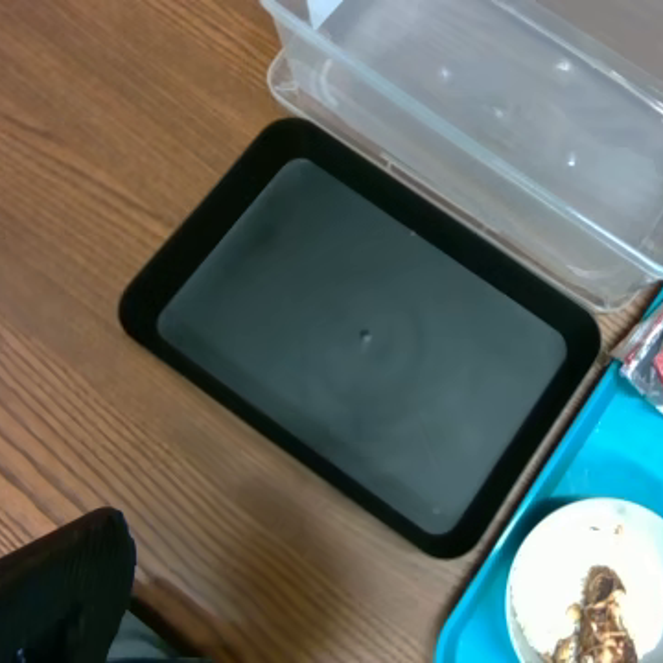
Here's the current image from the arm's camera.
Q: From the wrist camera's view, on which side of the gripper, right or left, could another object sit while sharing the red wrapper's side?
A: Right
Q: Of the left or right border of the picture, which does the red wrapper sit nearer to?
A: Right
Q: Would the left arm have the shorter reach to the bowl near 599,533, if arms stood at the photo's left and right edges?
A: No
